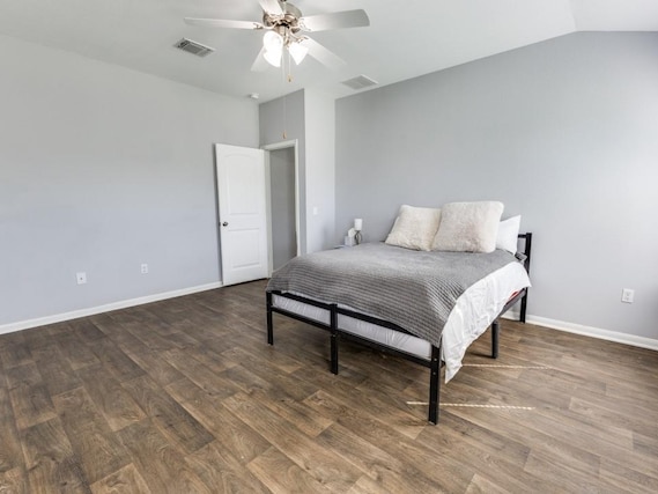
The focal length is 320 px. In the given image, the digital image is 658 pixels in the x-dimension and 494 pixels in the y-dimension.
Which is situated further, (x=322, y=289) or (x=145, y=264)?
(x=145, y=264)

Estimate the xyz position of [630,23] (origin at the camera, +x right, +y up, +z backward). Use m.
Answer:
(2.28, 1.68, -2.35)

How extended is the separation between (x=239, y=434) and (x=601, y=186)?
3318 millimetres

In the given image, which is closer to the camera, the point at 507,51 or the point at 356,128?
the point at 507,51

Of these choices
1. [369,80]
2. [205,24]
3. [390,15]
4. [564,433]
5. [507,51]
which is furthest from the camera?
[369,80]

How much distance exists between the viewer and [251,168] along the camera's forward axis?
4.78 meters

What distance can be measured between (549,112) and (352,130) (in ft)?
7.62

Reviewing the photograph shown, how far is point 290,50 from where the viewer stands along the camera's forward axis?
7.66 ft

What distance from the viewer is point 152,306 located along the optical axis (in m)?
3.89

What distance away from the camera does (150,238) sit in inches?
158

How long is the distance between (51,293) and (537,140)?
4.98 metres

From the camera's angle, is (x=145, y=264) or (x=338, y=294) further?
(x=145, y=264)

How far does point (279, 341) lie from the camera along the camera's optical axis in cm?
285

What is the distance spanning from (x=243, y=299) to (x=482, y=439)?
124 inches

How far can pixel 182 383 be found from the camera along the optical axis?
2223mm

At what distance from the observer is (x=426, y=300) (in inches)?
70.2

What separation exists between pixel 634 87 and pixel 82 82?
198 inches

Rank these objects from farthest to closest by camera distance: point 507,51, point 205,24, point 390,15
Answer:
point 507,51
point 390,15
point 205,24

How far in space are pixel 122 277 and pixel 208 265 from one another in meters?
1.03

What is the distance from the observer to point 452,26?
2.61 meters

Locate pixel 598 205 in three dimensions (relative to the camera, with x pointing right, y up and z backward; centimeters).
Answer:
(233, 36, -270)

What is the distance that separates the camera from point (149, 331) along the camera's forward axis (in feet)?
10.3

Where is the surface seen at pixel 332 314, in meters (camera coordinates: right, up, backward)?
(0.03, -0.46, -2.23)
